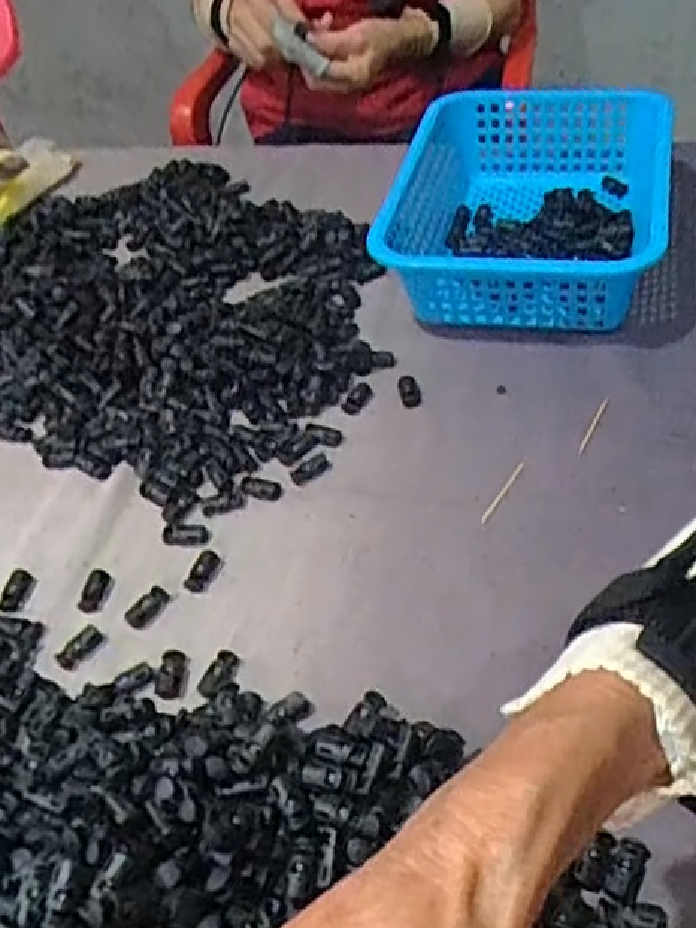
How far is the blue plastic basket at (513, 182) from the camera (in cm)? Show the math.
Edges: (367, 236), (669, 236)
Physical size: about 25.6 cm
Size in the image = 669 - 367 = 302 px
Focal length: about 890 px
Distance from the camera = focal length * physical size / size in the image = 890 * 25.6 / 302 = 75.4 cm
